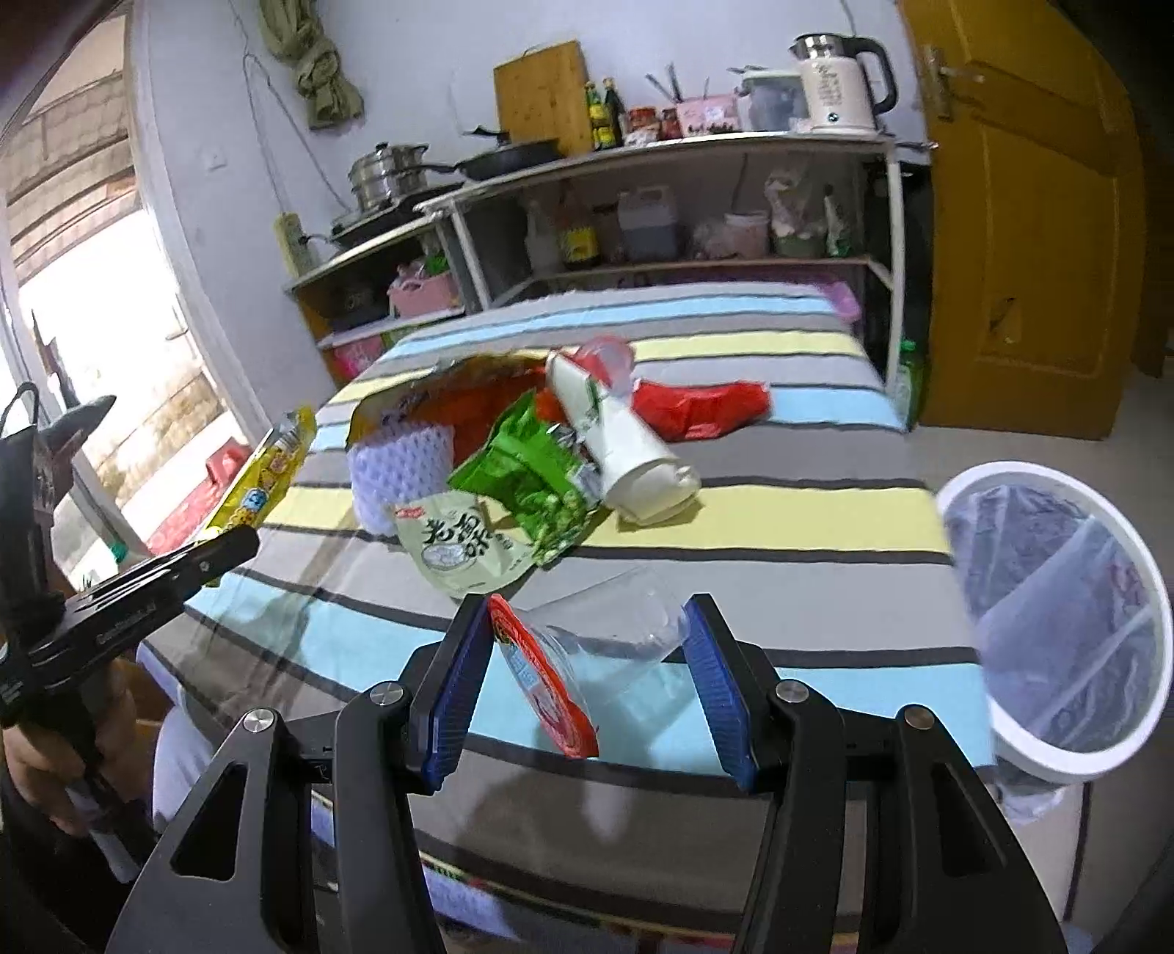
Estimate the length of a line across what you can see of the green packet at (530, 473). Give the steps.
Physical span ~ 6.6 cm
Endpoints: (488, 435), (587, 525)
Span in pixels = sqrt((587 - 488)**2 + (525 - 435)**2) = 134 px
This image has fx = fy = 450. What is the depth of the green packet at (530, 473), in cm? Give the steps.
Depth = focal length * physical span / span in pixels = 450 * 6.6 / 134 = 22.2 cm
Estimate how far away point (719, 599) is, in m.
0.179
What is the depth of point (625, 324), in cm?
44.2
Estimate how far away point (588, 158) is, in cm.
74.1
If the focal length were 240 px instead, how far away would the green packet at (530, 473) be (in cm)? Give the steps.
Depth = focal length * physical span / span in pixels = 240 * 6.6 / 134 = 11.8 cm
